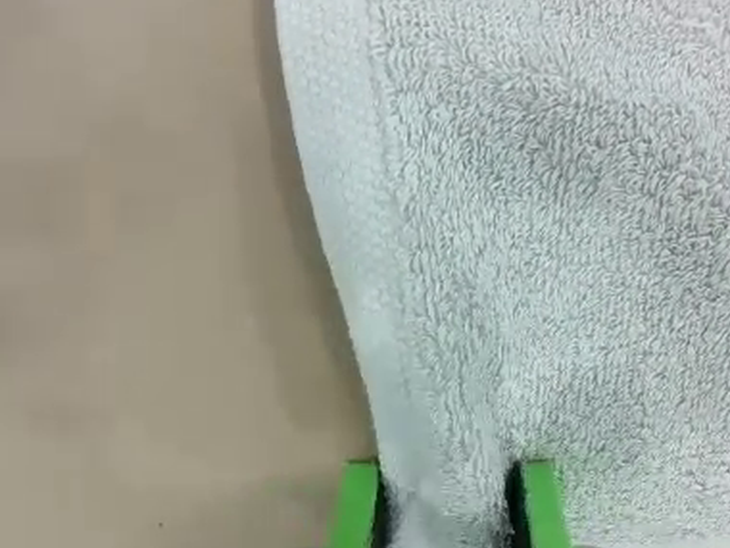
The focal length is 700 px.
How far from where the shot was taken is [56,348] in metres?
0.144

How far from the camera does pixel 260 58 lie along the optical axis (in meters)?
0.124

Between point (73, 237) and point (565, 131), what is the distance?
100 millimetres

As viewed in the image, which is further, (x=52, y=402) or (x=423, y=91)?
(x=52, y=402)

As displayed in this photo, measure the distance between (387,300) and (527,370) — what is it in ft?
0.107

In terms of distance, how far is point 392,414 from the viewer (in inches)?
5.66

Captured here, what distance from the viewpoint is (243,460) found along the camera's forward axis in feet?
0.493

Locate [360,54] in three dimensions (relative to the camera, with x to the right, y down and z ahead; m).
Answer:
(-0.001, -0.040, 0.123)

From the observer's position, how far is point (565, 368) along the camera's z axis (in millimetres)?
140

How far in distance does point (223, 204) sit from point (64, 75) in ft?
0.139

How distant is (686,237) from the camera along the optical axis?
13.0 cm

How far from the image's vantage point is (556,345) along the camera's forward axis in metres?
0.138

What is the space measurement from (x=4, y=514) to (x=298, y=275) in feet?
0.349

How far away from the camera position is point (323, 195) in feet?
0.431

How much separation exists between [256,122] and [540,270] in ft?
0.202

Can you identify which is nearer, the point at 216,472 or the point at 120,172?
the point at 120,172

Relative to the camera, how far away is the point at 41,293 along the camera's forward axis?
14.0 centimetres

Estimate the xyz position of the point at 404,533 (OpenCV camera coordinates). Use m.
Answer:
(0.008, 0.058, 0.149)

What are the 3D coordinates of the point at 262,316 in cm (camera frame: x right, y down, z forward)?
(-2.1, 0.8, 13.9)

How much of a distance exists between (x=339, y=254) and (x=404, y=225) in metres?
0.014

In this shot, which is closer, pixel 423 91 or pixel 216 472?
pixel 423 91
